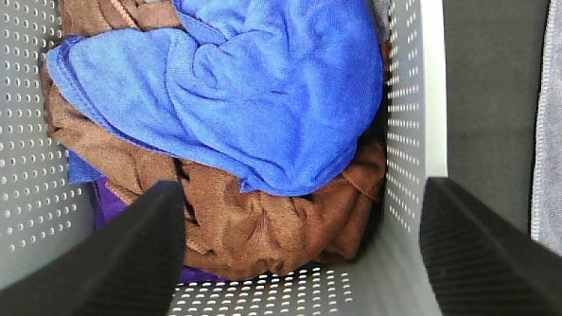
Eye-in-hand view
Relative to where the hand is now, is the blue cloth located at 263,94 left or right? Answer in a sentence. Aligning the TCP with the blue cloth located at 263,94 requires a shift to the left.
How far left or right should I steer the arm to line up with the brown cloth located at 242,236? Measure in m. Answer in a sentence. The lateral offset of the brown cloth located at 242,236 from the gripper fingertips is 0.038 m left.
in my own camera frame should I move up or down so I'm pointing straight at the brown cloth located at 242,236
Answer in a sentence. To point straight at the brown cloth located at 242,236, the robot's hand shifts in its camera picture down.
What is the remaining forward travel for the fingers to reach the brown cloth located at 242,236? Measure in m. Answer in a sentence. In the pointing direction, the distance still to close between the jaws and the brown cloth located at 242,236 is 0.168 m.
